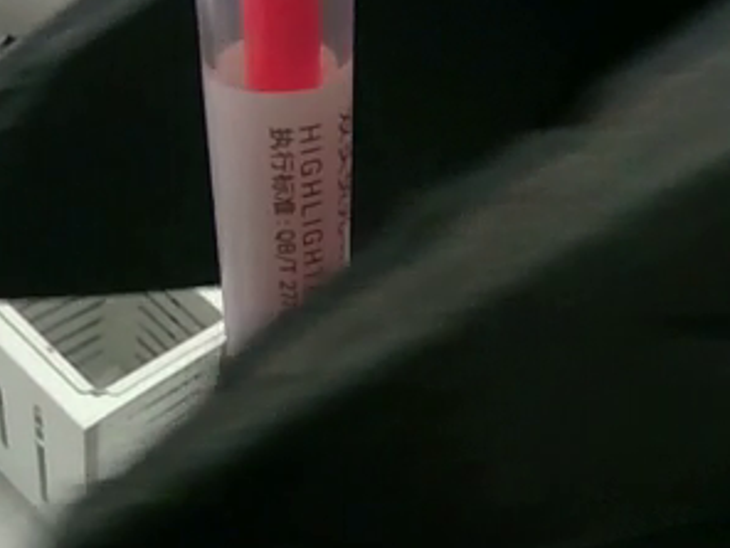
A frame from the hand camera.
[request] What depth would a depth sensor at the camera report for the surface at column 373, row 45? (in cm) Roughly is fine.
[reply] 8 centimetres
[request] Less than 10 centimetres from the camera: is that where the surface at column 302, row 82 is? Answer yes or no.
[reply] yes
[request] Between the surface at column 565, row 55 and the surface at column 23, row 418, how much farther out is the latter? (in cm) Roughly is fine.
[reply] 34 centimetres
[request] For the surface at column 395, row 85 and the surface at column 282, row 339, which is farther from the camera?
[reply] the surface at column 395, row 85
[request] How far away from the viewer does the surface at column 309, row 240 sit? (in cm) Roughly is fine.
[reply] 8 centimetres
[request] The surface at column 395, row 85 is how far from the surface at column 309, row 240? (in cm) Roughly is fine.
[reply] 2 centimetres
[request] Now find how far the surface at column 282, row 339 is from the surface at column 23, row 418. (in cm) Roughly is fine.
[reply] 41 centimetres
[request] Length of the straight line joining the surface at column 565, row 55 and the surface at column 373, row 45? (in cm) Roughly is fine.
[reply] 2 centimetres
